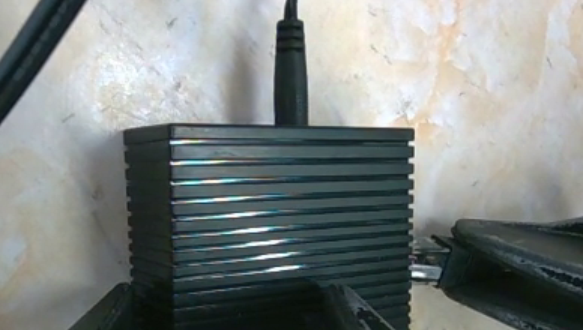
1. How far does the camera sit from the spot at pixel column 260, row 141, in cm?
13.9
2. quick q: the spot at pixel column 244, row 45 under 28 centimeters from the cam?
Yes.
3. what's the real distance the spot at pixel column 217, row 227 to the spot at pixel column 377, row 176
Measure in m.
0.044
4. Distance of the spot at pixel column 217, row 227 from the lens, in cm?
13.4
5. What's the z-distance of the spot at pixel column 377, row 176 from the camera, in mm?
157
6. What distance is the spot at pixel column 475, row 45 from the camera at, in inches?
8.5
